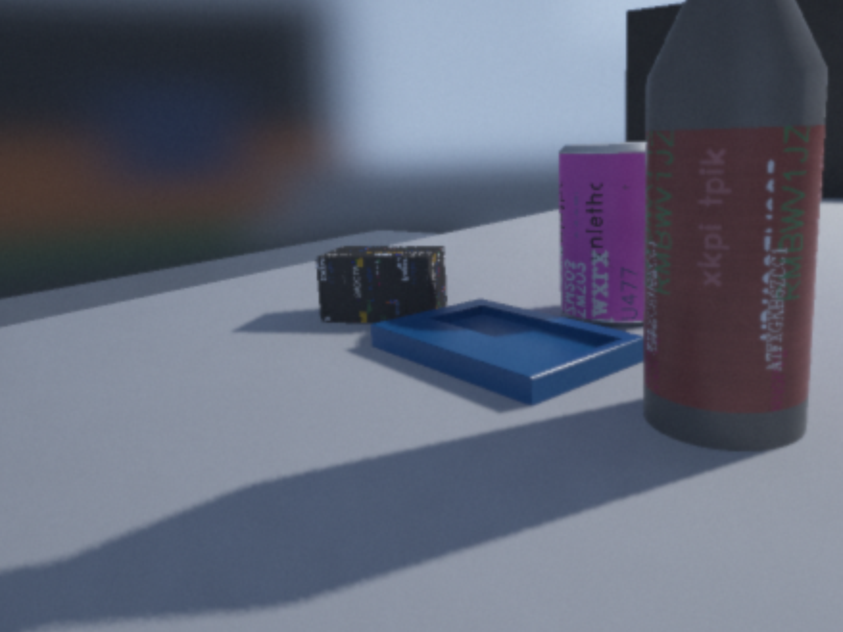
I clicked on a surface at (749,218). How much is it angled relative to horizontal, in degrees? 90
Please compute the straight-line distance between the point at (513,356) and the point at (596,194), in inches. 5
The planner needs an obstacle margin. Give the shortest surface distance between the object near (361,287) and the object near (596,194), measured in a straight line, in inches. 3
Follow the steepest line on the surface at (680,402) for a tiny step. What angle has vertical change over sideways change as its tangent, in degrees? 89
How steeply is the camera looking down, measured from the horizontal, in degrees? 15
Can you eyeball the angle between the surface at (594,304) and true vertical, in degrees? 0
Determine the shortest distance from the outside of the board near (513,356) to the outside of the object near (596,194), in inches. 1
